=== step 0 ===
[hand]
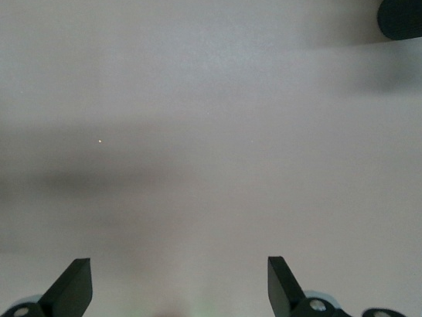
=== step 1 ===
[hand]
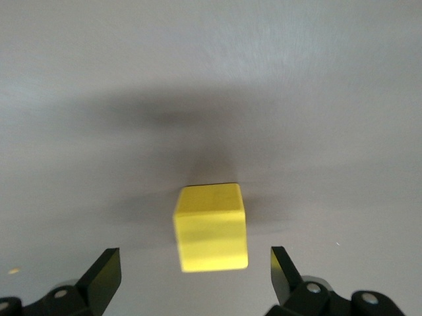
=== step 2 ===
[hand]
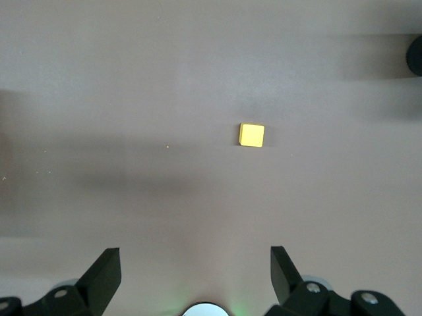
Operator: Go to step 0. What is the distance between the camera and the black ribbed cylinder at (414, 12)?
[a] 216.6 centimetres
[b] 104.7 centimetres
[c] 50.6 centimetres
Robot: [c]
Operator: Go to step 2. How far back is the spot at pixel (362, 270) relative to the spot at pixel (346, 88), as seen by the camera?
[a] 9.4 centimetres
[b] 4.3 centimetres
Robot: [a]
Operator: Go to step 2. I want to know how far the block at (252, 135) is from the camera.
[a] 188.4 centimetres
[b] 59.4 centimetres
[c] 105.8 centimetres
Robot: [b]
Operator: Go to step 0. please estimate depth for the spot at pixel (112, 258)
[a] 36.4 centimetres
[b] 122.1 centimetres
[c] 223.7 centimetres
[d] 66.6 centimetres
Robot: [d]
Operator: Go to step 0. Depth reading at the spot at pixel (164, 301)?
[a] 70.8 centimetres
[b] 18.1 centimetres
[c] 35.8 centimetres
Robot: [a]
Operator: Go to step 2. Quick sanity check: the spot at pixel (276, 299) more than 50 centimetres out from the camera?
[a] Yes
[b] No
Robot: [a]
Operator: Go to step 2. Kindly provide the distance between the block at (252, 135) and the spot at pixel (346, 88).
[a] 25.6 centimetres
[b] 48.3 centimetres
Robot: [a]
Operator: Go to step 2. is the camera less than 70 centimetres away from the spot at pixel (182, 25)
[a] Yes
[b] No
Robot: [a]
